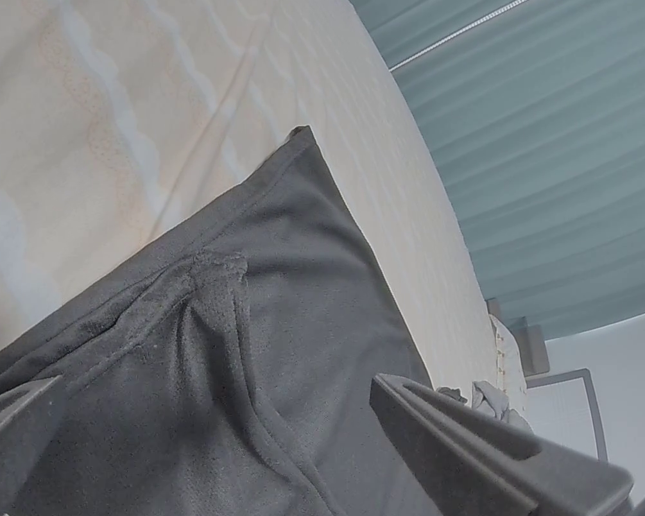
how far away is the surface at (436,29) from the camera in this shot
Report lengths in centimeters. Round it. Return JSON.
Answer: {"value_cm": 129}
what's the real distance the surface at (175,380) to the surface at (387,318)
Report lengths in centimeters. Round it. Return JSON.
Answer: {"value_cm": 26}
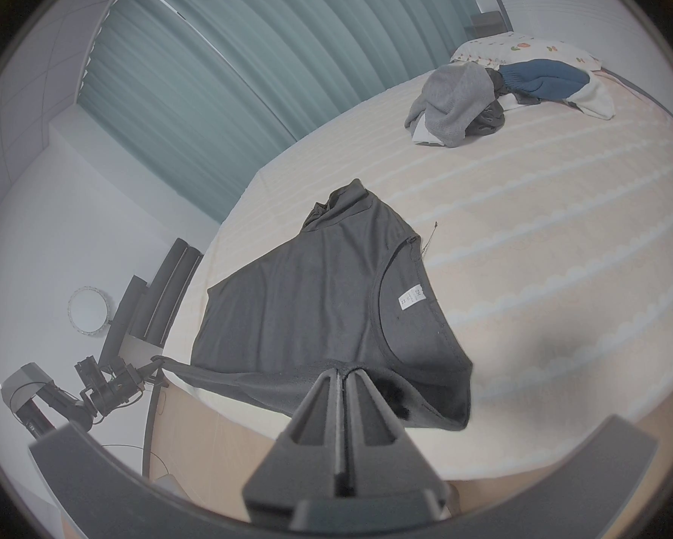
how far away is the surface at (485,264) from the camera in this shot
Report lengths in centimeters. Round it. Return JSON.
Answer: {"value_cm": 19}
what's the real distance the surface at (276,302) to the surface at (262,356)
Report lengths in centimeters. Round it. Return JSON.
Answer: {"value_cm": 10}
